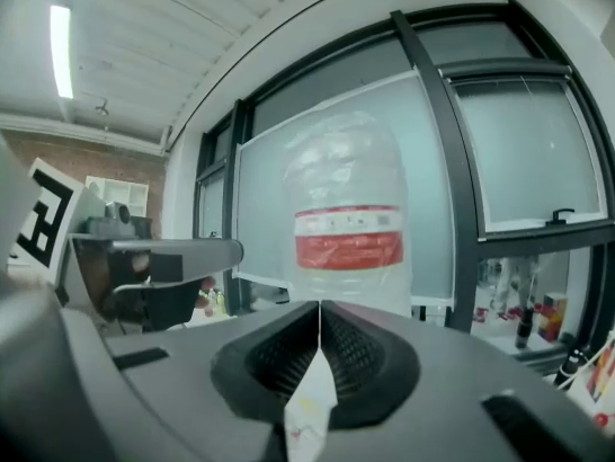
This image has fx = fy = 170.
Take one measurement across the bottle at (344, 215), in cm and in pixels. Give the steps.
Real span ≈ 20.7 cm
Endpoints: (288, 215), (406, 215)
Span in the image = 406 − 288 = 118 px
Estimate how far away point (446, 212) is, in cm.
63.3
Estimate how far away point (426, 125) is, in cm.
68.3
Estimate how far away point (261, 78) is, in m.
1.318
